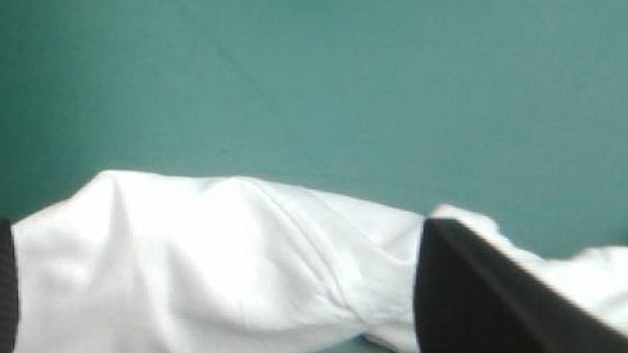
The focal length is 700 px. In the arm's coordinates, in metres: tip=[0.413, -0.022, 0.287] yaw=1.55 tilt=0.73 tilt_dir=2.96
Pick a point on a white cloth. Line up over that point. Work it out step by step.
White cloth: at (151, 273)
Where the gripper would land: (158, 318)
Offset right in the picture ≈ -0.003 m
Offset up in the picture ≈ 0.019 m
Picture right, in the arm's axes = (cos(yaw), sin(yaw)) = (cos(1.55), sin(1.55)) = (0.021, 1.000)
Picture up, in the arm's axes = (-sin(yaw), cos(yaw)) = (-1.000, 0.021)
Move = offset right * picture right + offset up * picture up = -0.003 * (0.021, 1.000) + 0.019 * (-1.000, 0.021) = (-0.019, -0.003) m
Goal = tip + move = (0.413, -0.022) + (-0.019, -0.003) = (0.394, -0.025) m
Length of the move = sqrt((-0.019)^2 + (-0.003)^2) = 0.019 m
Lined up already (within 0.02 m)? 0.019 < 0.02, so yes
